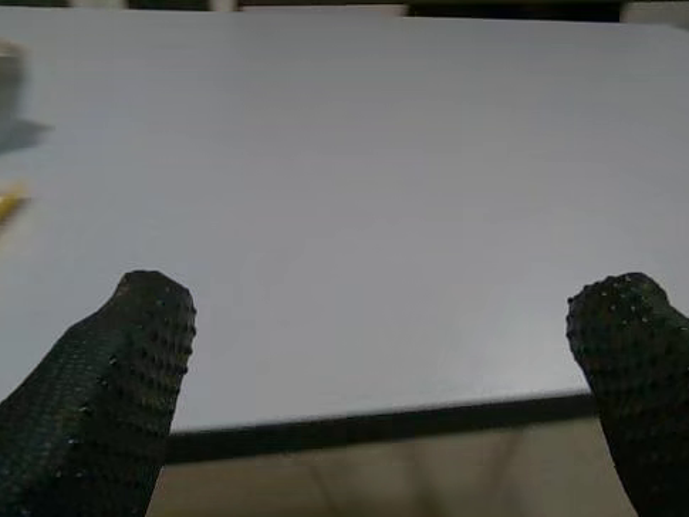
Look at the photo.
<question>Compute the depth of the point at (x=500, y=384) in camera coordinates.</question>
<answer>The camera sees the point at (x=500, y=384) at a depth of 19.0 cm.</answer>
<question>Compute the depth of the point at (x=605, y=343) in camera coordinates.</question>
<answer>The camera sees the point at (x=605, y=343) at a depth of 9.2 cm.</answer>
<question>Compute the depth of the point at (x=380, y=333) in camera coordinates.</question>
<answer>The camera sees the point at (x=380, y=333) at a depth of 20.9 cm.</answer>
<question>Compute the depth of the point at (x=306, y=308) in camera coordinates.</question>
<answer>The camera sees the point at (x=306, y=308) at a depth of 21.9 cm.</answer>
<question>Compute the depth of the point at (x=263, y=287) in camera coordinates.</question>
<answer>The camera sees the point at (x=263, y=287) at a depth of 22.8 cm.</answer>
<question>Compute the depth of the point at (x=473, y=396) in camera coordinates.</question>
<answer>The camera sees the point at (x=473, y=396) at a depth of 18.5 cm.</answer>
